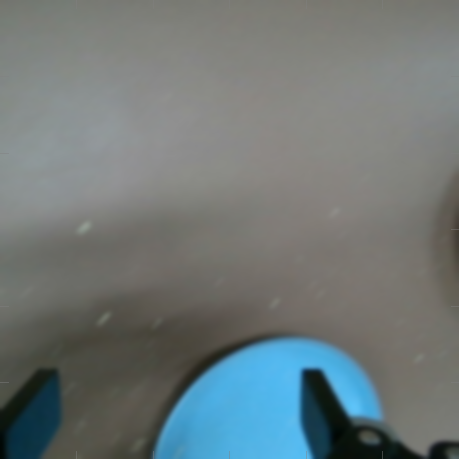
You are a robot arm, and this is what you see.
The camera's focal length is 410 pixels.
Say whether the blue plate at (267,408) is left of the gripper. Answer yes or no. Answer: No
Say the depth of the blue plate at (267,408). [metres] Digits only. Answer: 0.344
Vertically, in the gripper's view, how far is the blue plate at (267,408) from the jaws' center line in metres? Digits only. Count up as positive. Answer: -0.111
